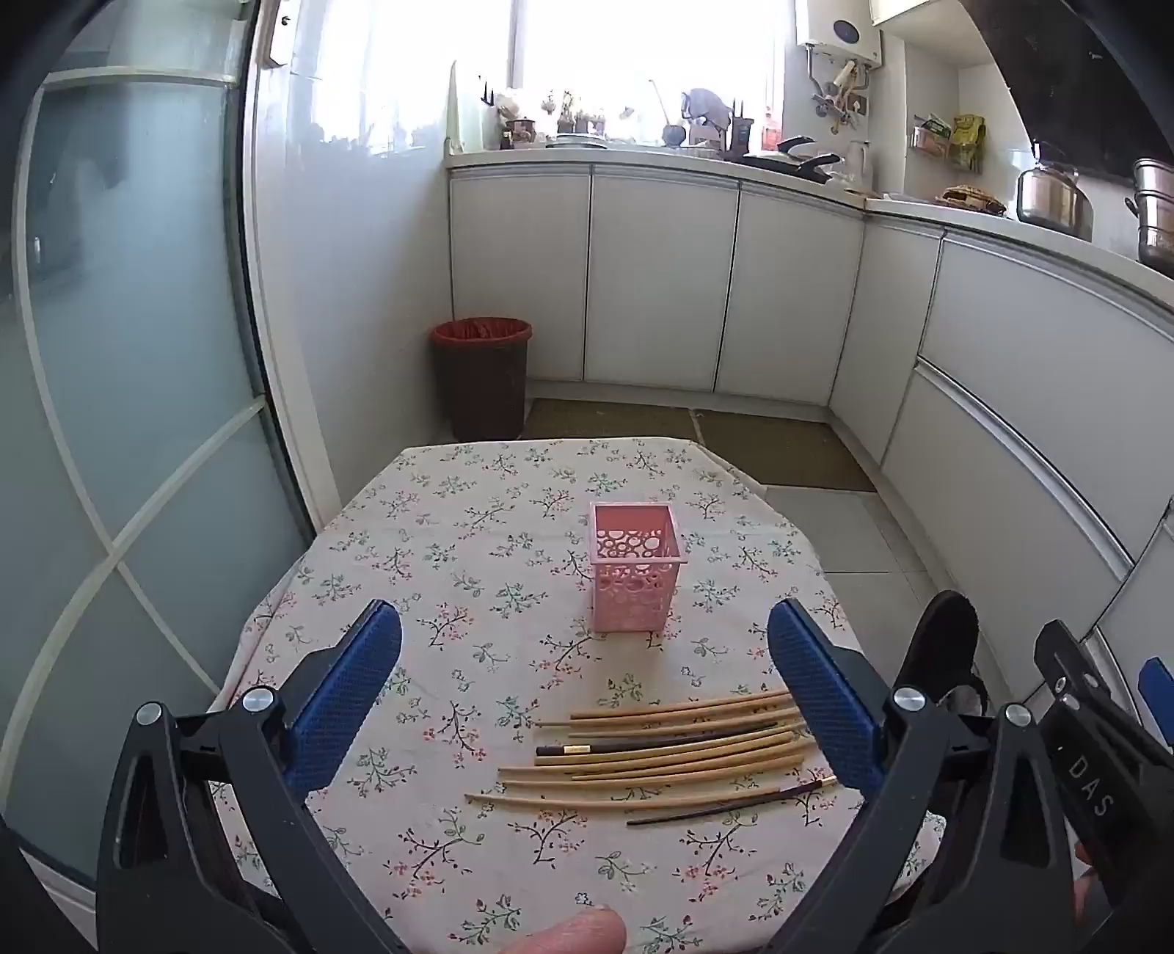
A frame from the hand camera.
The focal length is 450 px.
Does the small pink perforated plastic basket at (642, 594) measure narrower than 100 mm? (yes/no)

Yes

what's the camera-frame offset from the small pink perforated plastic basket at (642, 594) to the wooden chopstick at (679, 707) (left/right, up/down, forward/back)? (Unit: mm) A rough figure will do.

right: 30 / down: 92 / back: 37

